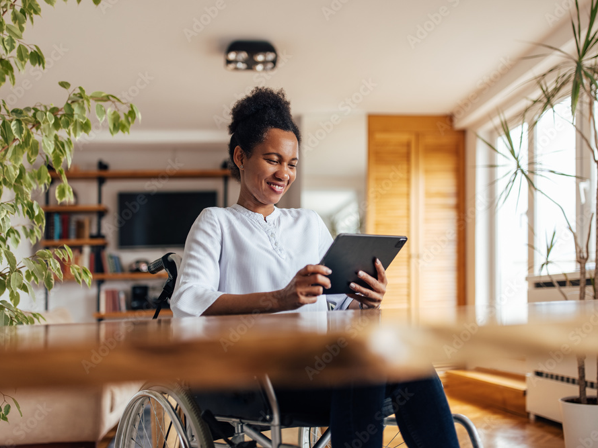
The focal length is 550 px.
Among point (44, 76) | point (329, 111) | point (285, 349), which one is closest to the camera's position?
point (285, 349)

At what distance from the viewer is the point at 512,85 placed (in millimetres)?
4305

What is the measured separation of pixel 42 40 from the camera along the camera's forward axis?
12.1ft

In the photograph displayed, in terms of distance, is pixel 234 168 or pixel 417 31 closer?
pixel 234 168

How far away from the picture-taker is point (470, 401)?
4.41m

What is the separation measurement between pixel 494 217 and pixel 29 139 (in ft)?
15.0

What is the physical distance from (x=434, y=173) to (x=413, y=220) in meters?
0.53

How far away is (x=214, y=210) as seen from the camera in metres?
1.43

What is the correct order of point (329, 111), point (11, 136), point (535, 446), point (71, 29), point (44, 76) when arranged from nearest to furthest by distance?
point (11, 136) → point (535, 446) → point (71, 29) → point (44, 76) → point (329, 111)

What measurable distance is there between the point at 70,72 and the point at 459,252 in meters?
3.90

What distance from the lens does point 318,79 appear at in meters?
4.55

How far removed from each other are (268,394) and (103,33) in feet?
11.0

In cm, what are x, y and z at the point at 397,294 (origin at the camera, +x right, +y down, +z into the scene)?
(96, 69, 539)

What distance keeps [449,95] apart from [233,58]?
6.94 feet

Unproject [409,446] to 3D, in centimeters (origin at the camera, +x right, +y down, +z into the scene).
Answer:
(21, 42, 104)

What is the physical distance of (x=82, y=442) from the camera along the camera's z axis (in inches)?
116

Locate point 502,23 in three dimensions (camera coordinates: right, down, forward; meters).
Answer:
(1.32, -1.30, 3.57)

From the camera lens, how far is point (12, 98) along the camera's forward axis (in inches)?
191

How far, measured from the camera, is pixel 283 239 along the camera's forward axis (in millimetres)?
1490

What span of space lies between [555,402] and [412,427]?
2.79 m

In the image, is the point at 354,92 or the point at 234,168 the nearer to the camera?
the point at 234,168

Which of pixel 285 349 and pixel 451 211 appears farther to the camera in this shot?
pixel 451 211

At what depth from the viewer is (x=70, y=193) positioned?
179 cm
